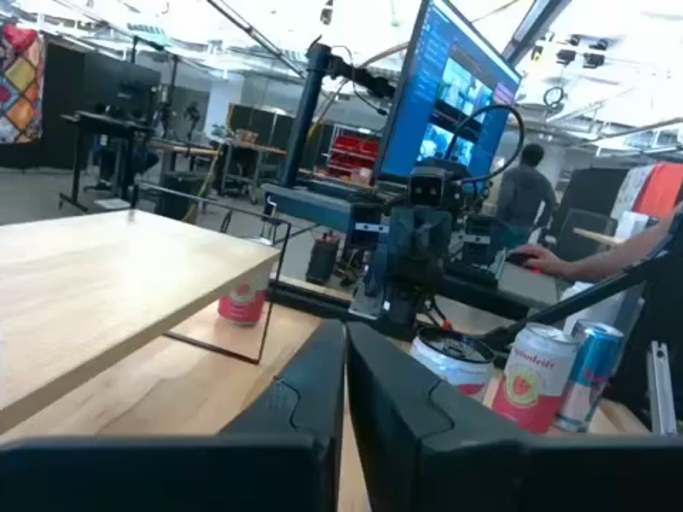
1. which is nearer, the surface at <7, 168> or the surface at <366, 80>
The surface at <366, 80>.
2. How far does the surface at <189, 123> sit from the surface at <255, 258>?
4879 mm.
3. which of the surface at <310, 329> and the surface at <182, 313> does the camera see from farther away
The surface at <310, 329>.
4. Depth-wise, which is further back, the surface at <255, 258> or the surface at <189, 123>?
The surface at <189, 123>.
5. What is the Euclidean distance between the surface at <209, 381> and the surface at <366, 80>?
1024 mm.
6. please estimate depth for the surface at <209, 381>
491 mm.
